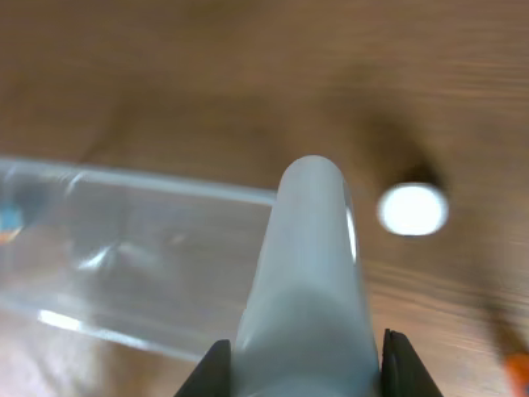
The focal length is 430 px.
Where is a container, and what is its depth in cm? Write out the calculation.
Position in the image: (118, 256)
Endpoints: (96, 337), (120, 170)
Size in the image = √((120 − 96)² + (337 − 170)²) = 169 px
Physical size ≈ 19.1 cm
Distance from the camera = focal length × physical size / size in the image = 430 × 19.1 / 169 = 48.6 cm
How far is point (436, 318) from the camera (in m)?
0.358
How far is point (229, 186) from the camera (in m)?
0.404
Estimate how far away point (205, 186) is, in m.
0.412
